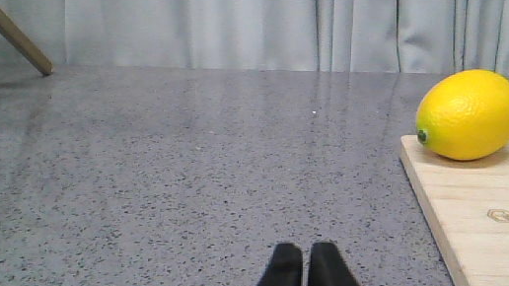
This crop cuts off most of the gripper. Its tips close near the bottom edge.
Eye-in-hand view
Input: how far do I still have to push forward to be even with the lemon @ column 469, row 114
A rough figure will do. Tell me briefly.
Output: 23 cm along the approach axis.
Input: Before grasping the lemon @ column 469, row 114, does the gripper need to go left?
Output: no
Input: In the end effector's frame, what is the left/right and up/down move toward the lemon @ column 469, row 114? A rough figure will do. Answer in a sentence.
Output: It's 12 cm to the right and 3 cm down in the gripper's frame.
